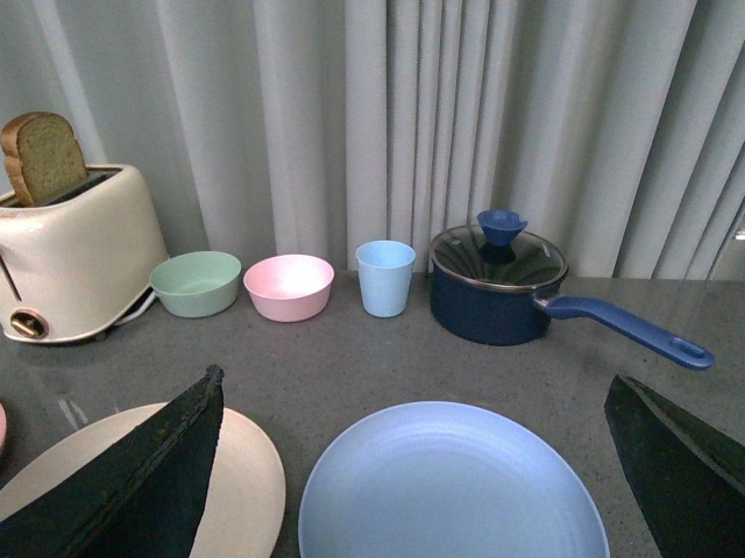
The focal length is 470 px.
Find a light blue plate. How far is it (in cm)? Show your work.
Location: (433, 479)
Endpoints: (309, 479), (579, 479)
Span in pixels = 579 - 309 = 270 px
Physical span ~ 21.4 cm
Depth = focal length * physical span / span in pixels = 470 * 21.4 / 270 = 37.3 cm
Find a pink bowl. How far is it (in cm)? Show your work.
Location: (288, 285)
Endpoints: (247, 288), (330, 288)
Span in pixels = 330 - 247 = 83 px
Physical span ~ 11.5 cm
Depth = focal length * physical span / span in pixels = 470 * 11.5 / 83 = 65.1 cm
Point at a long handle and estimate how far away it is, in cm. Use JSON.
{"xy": [681, 351], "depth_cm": 40.9}
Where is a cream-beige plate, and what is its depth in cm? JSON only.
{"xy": [245, 510], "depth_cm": 36.0}
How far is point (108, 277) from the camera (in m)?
0.560
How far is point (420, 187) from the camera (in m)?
0.630
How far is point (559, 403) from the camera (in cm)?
48.0
